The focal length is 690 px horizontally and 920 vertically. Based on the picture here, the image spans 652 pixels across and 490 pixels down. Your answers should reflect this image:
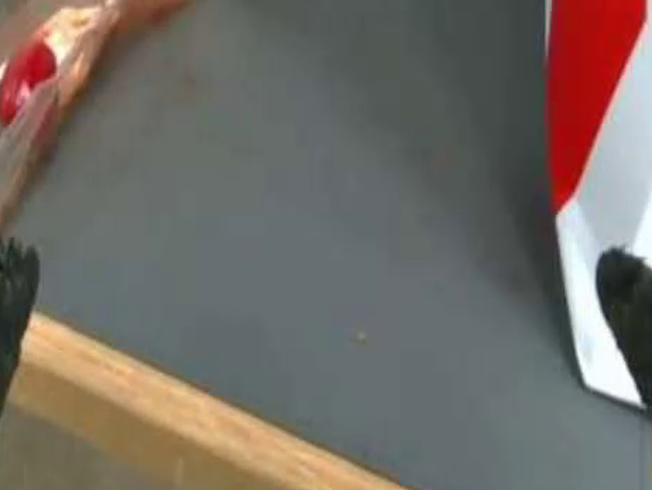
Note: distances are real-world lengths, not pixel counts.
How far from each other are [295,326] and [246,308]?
0.060 ft

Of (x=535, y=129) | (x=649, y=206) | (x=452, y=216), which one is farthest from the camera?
(x=535, y=129)

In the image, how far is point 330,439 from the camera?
0.213 m

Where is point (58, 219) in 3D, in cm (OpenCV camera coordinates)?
(-10.2, -0.7, 25.3)

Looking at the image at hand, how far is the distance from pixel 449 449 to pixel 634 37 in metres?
0.105

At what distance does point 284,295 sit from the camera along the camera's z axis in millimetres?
246

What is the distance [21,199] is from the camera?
0.256 m

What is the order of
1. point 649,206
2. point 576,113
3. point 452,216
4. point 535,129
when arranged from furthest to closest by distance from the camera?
point 535,129 > point 452,216 > point 576,113 > point 649,206

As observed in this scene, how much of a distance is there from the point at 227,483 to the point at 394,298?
8.1 cm

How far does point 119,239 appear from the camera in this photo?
251 mm

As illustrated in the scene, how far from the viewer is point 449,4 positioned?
1.288ft

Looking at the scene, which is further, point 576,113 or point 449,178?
point 449,178

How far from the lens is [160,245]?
25.3cm

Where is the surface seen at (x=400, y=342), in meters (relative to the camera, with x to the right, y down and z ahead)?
(0.025, 0.026, 0.242)

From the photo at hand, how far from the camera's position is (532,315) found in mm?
256

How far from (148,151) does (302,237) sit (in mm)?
73

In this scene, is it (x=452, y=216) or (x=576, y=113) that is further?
(x=452, y=216)

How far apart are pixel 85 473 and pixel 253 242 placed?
0.881 meters

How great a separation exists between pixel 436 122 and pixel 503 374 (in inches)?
4.46

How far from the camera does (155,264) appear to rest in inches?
9.68

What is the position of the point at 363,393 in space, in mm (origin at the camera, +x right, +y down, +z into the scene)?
(12, 37, 226)

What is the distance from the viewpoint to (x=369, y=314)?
24.7 centimetres

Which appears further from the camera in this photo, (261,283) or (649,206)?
(261,283)
